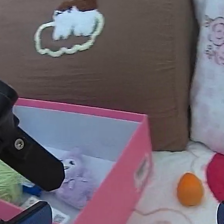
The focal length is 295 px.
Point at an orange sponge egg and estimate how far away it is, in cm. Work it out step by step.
Pixel: (189, 189)
Opposite edges: (189, 172), (189, 207)
Size in the image = 207 − 172 = 35 px
Real size ≈ 5.0 cm
Depth = focal length × real size / size in the image = 295 × 5.0 / 35 = 42.1 cm
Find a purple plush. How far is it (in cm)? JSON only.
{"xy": [77, 177], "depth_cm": 44.0}
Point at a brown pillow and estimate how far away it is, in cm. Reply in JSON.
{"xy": [77, 51], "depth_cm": 47.4}
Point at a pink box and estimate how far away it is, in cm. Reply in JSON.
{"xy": [120, 193], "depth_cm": 36.8}
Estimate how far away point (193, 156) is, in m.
0.50
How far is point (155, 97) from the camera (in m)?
0.47
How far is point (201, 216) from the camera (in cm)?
39.4
